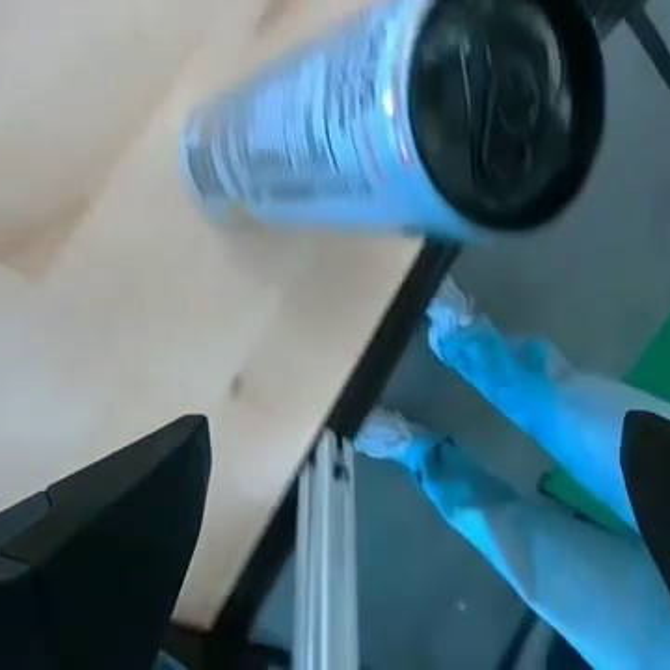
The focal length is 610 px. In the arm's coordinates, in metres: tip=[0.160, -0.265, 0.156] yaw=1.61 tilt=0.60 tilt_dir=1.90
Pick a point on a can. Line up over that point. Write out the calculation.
Can: at (414, 129)
Where the gripper would land: (164, 325)
Error right in the picture: about 0.008 m
Error up in the picture: about 0.058 m
Picture right, in the arm's axes = (cos(yaw), sin(yaw)) = (cos(1.61), sin(1.61)) = (-0.039, 0.999)
Picture up, in the arm's axes = (-sin(yaw), cos(yaw)) = (-0.999, -0.039)
Move = error right * picture right + error up * picture up = 0.008 * (-0.039, 0.999) + 0.058 * (-0.999, -0.039) = (-0.058, 0.006) m
Target = tip + move = (0.160, -0.265) + (-0.058, 0.006) = (0.102, -0.259) m
Distance to move = sqrt((-0.058)^2 + 0.006^2) = 0.058 m
Lined up before the move (within 0.02 m)? 0.058 >= 0.02, so no
